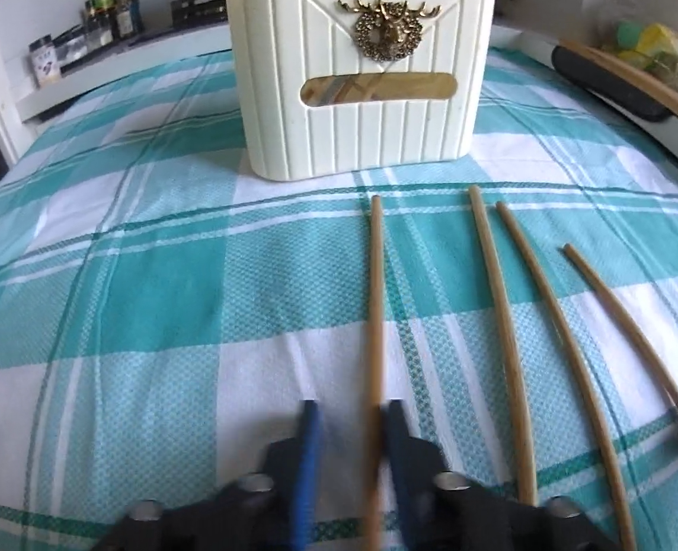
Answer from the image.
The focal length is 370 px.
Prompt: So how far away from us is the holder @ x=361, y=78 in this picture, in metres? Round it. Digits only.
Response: 0.19

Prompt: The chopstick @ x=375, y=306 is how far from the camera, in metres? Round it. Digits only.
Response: 0.15

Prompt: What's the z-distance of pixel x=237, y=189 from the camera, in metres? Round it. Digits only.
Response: 0.22

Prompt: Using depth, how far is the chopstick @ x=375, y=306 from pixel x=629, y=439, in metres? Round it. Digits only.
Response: 0.13

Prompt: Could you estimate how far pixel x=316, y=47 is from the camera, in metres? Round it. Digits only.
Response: 0.17

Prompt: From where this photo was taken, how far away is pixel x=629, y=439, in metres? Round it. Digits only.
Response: 0.11

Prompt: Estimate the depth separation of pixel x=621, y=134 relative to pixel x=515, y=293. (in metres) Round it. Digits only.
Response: 0.17

